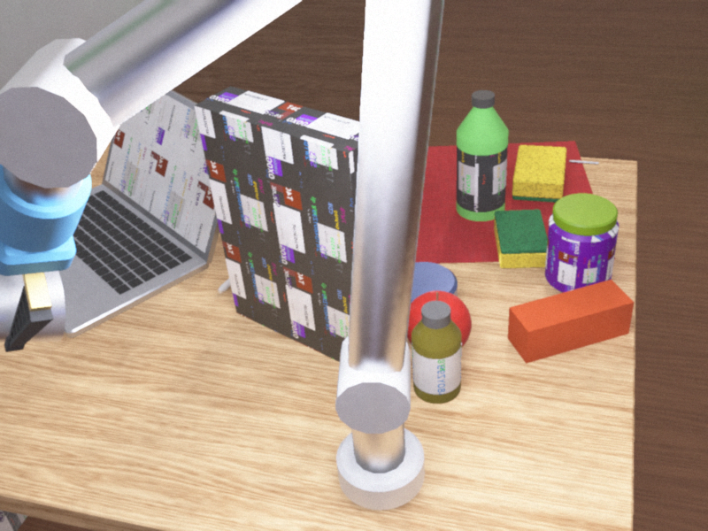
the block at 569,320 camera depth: 0.903 m
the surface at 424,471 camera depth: 0.796 m
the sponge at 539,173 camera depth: 1.185 m
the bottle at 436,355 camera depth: 0.838 m
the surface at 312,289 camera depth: 0.901 m
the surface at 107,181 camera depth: 1.286 m
